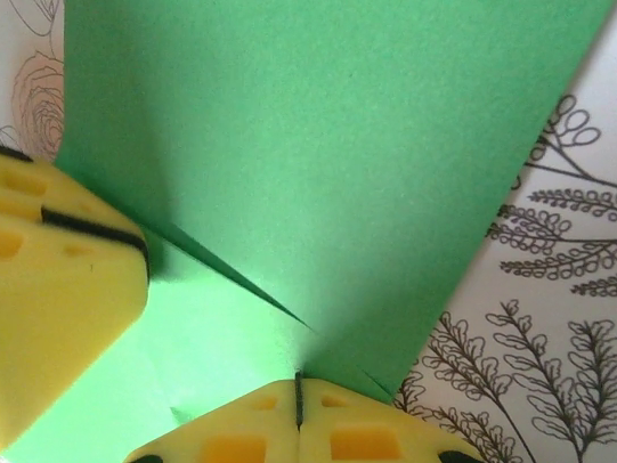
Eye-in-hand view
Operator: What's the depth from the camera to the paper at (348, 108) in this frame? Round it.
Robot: Around 3 in.
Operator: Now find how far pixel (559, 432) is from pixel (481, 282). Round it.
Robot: Looks like 1 in.
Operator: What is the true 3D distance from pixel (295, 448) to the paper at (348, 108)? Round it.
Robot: It comes to 2 in.
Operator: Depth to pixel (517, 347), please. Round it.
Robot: 3 in or so.
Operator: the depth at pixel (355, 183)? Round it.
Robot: Close to 3 in.
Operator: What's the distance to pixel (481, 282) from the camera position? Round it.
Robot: It's 3 in away.
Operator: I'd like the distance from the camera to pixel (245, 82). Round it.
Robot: About 3 in.
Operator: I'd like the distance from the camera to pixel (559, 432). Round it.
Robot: The depth is 3 in.
